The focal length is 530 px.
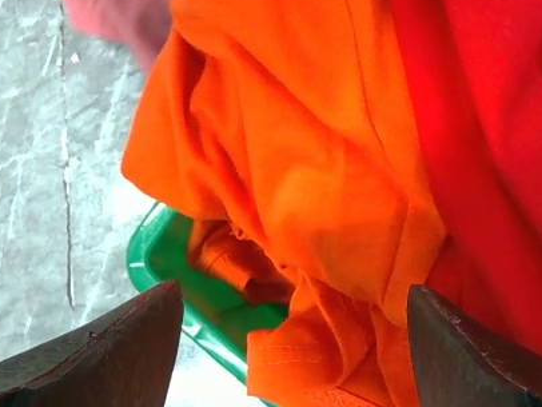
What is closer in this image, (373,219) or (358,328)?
(373,219)

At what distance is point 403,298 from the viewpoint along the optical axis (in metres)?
0.166

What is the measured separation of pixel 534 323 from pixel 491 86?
68 mm

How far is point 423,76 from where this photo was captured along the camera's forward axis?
0.159 m

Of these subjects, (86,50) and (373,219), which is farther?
(86,50)

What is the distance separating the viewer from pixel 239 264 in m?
0.250

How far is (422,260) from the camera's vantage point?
0.164m

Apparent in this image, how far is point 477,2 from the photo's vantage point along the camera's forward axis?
0.495 ft

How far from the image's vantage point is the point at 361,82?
16.4cm

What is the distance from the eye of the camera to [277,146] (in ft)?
0.603

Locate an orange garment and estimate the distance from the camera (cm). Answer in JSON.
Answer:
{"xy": [301, 156], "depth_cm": 18.0}

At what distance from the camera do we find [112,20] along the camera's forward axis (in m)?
0.295

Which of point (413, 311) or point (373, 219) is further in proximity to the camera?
point (373, 219)

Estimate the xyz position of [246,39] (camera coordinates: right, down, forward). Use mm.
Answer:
(-8, -52, 170)

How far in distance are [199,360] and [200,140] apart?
0.443 ft

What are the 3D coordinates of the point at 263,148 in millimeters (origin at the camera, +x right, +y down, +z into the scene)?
(-2, -19, 187)

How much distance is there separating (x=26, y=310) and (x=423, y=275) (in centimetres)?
25.5

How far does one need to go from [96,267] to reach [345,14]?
0.213m
